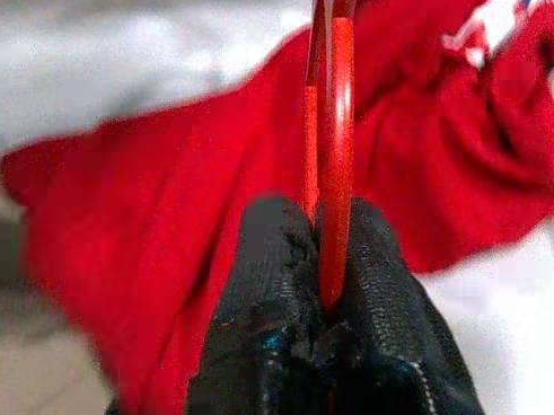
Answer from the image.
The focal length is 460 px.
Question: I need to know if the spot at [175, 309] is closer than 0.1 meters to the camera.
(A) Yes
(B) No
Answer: B

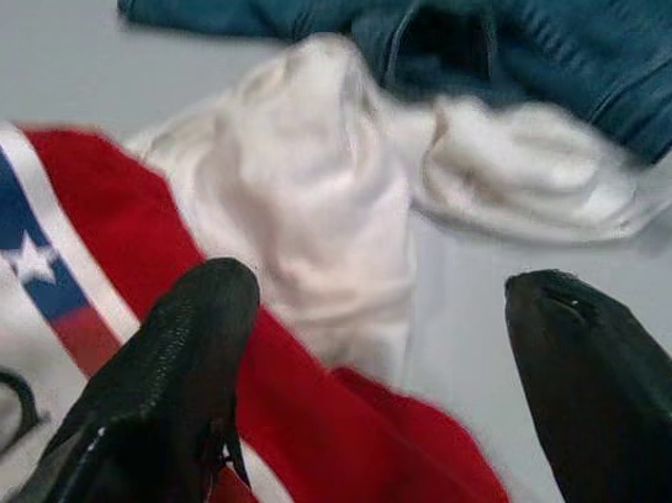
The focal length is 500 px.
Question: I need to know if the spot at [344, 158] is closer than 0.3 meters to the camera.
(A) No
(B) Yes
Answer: B

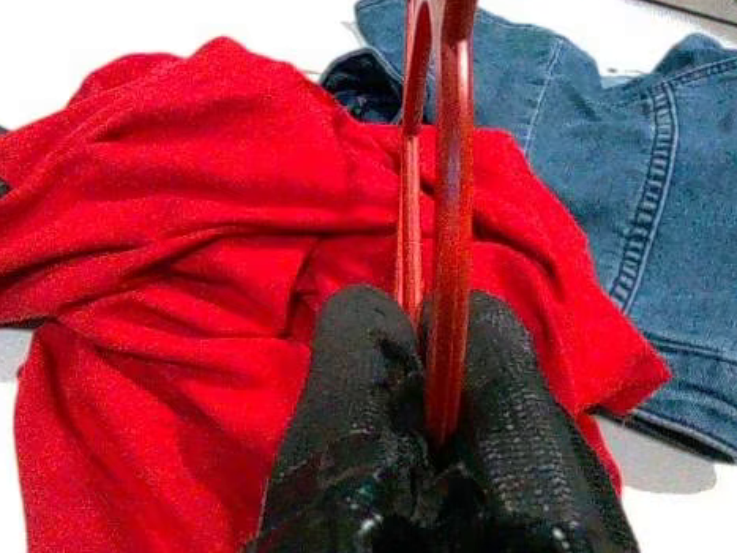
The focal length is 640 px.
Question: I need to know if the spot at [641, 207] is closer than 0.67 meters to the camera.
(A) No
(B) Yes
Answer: B

